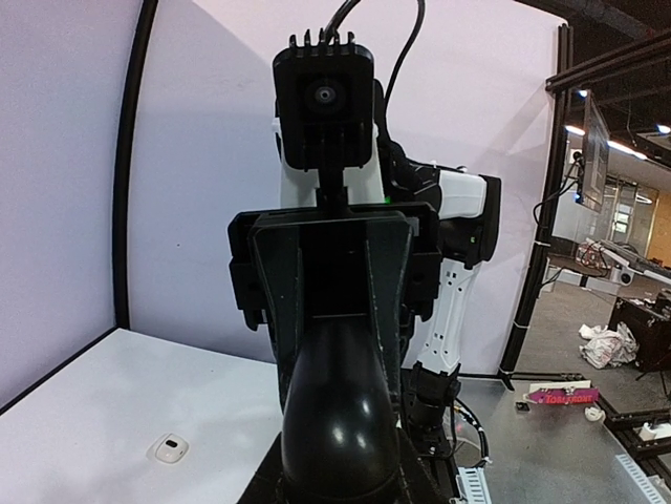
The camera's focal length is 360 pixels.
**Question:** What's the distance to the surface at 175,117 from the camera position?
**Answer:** 75.2 centimetres

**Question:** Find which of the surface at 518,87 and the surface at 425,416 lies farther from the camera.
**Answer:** the surface at 518,87

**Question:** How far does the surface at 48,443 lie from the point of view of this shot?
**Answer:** 40.0 centimetres

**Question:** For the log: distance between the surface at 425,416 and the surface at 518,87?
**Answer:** 71.5 centimetres

